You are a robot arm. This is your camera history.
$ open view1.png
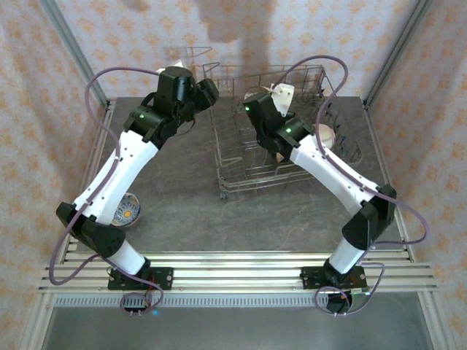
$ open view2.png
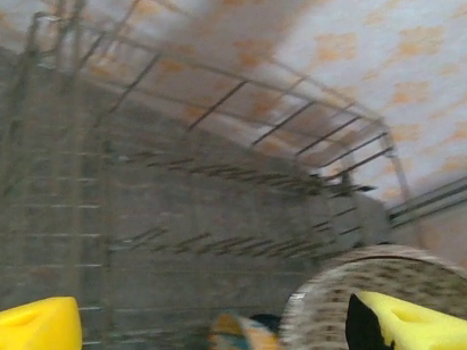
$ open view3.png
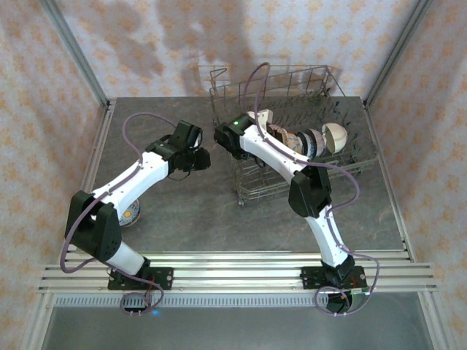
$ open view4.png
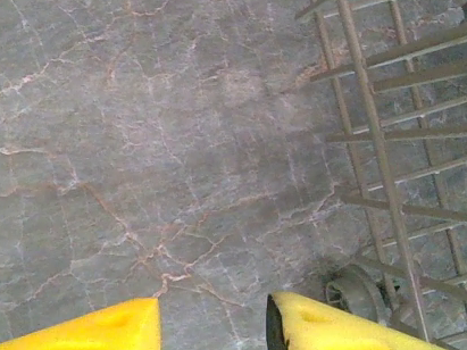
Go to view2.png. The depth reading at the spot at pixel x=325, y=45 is 0.530 meters.
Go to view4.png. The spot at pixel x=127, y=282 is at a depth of 0.220 meters.
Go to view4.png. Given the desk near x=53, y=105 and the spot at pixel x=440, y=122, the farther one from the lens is the spot at pixel x=440, y=122.
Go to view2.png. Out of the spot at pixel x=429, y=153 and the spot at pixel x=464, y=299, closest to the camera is the spot at pixel x=464, y=299.
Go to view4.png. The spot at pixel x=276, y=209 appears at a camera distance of 0.246 meters.
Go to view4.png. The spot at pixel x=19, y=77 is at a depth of 0.201 meters.
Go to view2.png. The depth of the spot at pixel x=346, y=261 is 0.258 meters.
